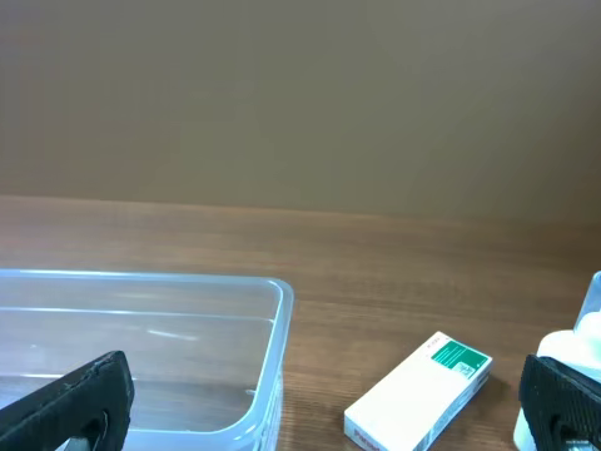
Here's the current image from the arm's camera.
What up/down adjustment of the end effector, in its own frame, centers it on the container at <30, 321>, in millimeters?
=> 132 millimetres down
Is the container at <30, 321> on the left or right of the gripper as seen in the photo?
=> Left
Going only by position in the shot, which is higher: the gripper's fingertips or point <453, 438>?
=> The gripper's fingertips
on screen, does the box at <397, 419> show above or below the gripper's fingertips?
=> Below
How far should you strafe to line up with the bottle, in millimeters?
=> 144 millimetres to the right
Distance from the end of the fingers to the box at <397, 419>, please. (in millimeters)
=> About 206 millimetres
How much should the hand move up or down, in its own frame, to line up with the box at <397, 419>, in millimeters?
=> 161 millimetres down
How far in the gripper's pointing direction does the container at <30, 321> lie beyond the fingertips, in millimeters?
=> About 186 millimetres
